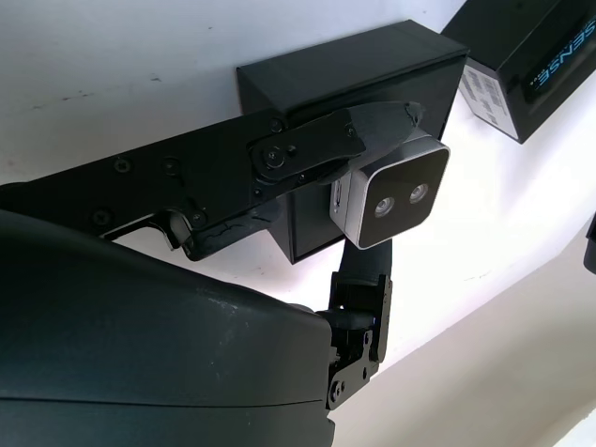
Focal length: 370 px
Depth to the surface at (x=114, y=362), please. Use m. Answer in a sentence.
The distance between the lens and the surface at (x=114, y=362) is 0.055 m.

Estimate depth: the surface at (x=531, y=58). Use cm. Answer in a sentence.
The distance from the camera to the surface at (x=531, y=58) is 17.3 cm.

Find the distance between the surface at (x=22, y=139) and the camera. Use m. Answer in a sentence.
The camera sees the surface at (x=22, y=139) at a depth of 0.121 m.

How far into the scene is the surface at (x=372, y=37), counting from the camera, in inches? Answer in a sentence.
Seen from the camera, the surface at (x=372, y=37) lies at a depth of 6.1 in.

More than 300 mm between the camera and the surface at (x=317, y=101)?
Nope.

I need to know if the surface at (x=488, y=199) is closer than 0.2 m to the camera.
Nope.

